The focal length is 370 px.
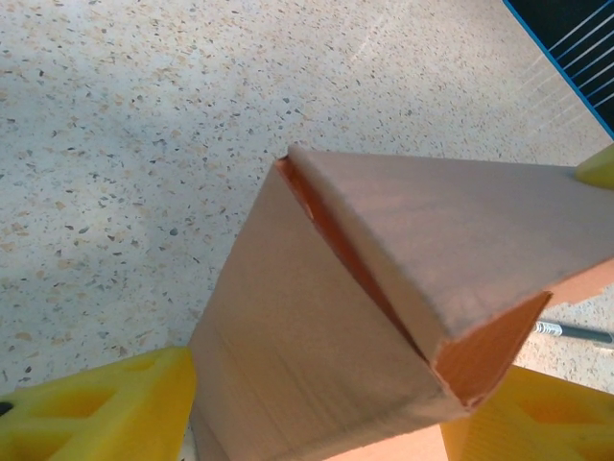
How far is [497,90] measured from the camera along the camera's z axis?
1.257 ft

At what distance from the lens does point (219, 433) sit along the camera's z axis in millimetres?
104

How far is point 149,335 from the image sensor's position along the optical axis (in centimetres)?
13.1

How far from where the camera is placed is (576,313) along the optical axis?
27.1 centimetres

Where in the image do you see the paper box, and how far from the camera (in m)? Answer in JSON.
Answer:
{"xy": [317, 318], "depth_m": 0.059}

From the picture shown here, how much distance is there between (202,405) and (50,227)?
0.083 m

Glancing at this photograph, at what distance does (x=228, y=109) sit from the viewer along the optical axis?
7.67 inches

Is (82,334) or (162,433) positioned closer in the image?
(162,433)

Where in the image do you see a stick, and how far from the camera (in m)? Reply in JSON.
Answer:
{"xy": [576, 332], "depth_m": 0.256}

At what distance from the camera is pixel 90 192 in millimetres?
142

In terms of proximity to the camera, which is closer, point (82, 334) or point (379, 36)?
point (82, 334)

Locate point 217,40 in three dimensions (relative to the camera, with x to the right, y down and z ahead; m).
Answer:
(-0.051, -0.108, 0.213)

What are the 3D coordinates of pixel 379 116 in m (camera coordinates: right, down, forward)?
(0.050, -0.078, 0.259)

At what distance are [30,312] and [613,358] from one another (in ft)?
1.152

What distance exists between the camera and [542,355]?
23.2 centimetres

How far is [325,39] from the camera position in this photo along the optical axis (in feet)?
0.881

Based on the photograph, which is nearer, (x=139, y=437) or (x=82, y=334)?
(x=139, y=437)

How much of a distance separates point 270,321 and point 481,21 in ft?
1.713

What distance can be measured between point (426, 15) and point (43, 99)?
36.3cm
